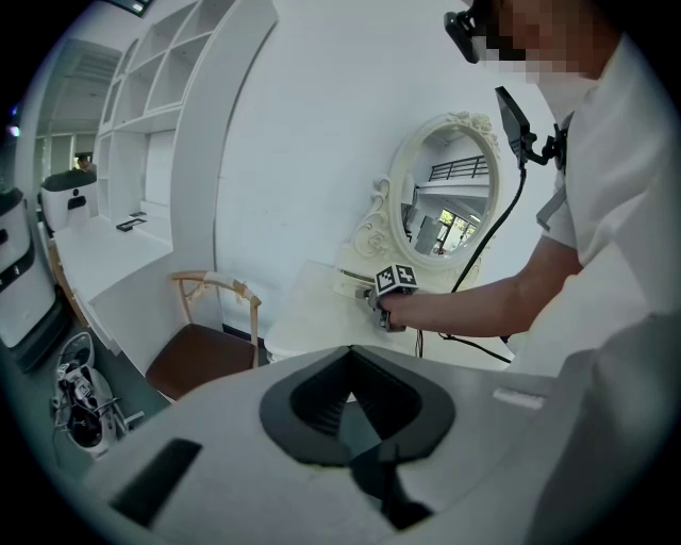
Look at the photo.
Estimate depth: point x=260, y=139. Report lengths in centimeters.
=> 53.0 centimeters or so.
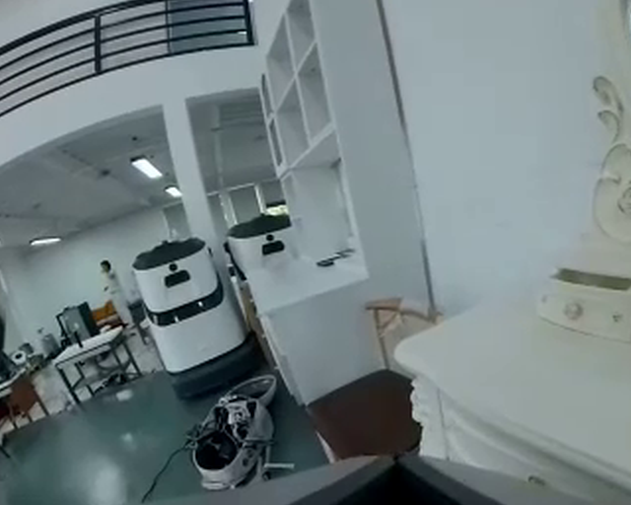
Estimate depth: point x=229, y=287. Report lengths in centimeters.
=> 256.8 centimeters or so.
